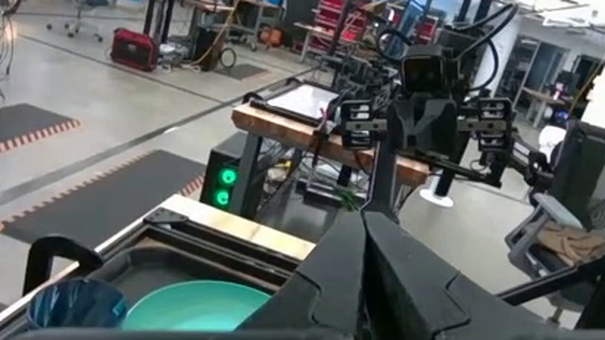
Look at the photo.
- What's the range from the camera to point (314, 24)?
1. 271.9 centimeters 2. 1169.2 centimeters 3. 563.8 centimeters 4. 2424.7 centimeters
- 3. 563.8 centimeters
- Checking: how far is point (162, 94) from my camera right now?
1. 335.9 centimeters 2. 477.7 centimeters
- 2. 477.7 centimeters
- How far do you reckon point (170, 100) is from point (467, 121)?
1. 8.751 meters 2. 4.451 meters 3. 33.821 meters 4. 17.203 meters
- 2. 4.451 meters
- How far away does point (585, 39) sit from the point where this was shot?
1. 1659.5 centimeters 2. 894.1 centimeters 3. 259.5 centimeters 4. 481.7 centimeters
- 4. 481.7 centimeters
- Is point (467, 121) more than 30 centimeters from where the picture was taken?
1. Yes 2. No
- 1. Yes
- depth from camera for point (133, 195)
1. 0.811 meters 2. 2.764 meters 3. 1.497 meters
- 2. 2.764 meters
